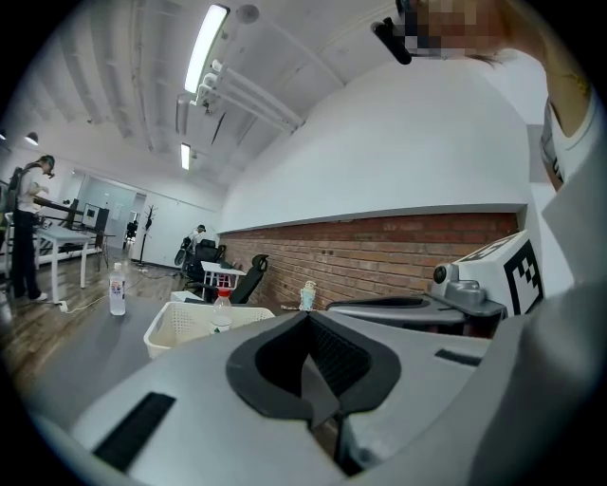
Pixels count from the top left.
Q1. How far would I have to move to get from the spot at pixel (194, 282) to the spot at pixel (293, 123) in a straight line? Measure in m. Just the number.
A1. 3.77

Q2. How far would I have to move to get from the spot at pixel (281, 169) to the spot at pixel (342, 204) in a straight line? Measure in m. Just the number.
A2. 1.17

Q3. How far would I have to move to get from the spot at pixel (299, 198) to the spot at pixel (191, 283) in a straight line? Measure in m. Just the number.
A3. 3.37

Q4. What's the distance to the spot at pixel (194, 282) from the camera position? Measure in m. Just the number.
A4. 2.86

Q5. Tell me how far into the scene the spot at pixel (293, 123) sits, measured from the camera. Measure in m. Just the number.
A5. 1.60

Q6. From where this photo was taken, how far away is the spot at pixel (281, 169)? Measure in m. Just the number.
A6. 1.67

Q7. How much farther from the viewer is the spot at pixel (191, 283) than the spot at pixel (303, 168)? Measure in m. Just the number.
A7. 1.51

